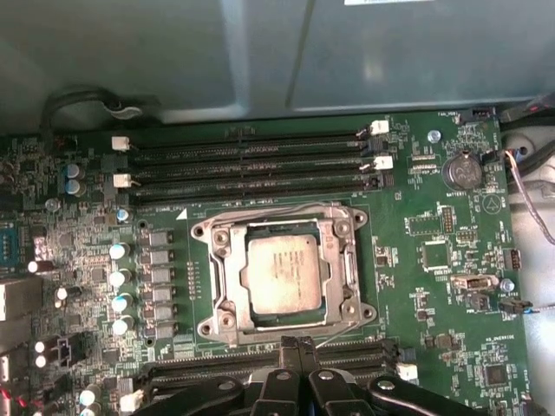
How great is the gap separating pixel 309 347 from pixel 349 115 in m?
0.138

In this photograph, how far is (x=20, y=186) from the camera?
19.4cm

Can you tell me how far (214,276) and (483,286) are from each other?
0.499 ft

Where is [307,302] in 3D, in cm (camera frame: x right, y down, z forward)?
(1.7, 5.0, 19.1)

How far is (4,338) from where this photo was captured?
0.169 m

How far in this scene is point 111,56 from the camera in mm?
135

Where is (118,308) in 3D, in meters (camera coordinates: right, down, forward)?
(-0.086, 0.053, 0.185)

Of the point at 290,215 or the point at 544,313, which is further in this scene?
the point at 544,313

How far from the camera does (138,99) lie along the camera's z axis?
17.5cm

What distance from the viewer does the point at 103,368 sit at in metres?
0.190

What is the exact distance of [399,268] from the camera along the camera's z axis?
0.204m

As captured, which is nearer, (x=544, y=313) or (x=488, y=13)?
(x=488, y=13)

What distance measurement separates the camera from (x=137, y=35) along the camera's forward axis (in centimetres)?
12.3

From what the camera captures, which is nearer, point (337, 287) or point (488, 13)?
point (488, 13)

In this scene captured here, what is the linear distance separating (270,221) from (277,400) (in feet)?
0.384

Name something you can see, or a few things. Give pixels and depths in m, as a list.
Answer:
- green motherboard (434,261): 0.205 m
- cpu cover (224,276): 0.192 m

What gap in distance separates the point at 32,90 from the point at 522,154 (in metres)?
0.283

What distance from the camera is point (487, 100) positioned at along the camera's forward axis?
207mm
